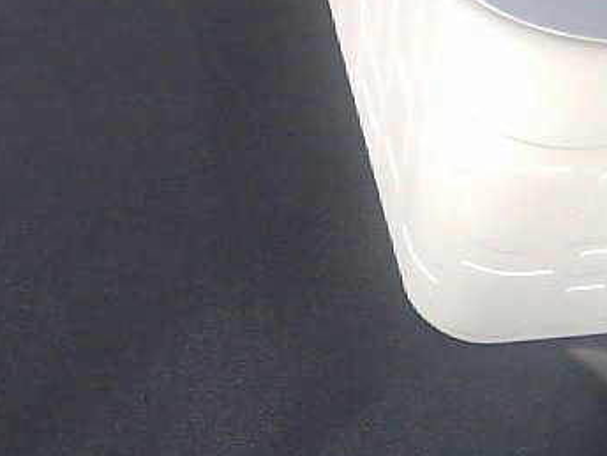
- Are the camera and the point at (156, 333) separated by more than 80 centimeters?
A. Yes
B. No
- B
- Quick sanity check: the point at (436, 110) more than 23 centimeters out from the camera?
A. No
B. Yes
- B
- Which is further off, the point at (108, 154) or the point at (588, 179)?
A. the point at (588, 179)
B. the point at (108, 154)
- B
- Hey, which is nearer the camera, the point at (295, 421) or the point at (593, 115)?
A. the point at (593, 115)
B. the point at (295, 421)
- A
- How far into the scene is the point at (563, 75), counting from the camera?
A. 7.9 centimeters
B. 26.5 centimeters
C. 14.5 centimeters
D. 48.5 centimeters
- B
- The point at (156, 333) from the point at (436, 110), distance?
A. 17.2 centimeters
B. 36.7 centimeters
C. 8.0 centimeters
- A
